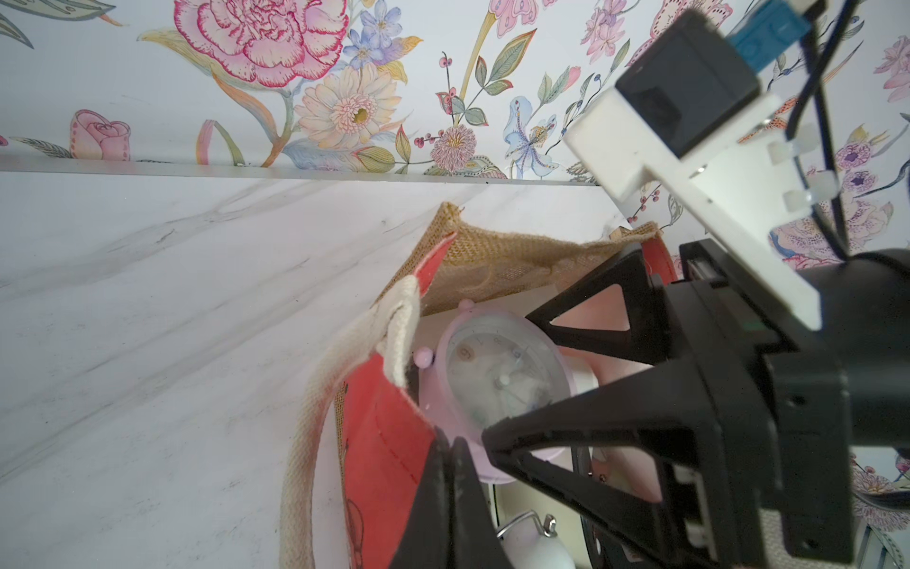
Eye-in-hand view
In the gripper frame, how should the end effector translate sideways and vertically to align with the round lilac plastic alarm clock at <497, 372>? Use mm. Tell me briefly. You'd move 24 millimetres to the right and 27 millimetres down.
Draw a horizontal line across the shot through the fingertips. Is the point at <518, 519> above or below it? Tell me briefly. In the shot, the point at <518, 519> is below the fingertips.
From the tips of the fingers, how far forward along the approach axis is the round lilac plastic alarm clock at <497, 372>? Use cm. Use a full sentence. Along the tool axis, the round lilac plastic alarm clock at <497, 372> sits beyond the tool tip by 6.4 centimetres.
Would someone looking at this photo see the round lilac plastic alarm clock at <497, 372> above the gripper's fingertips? Yes.
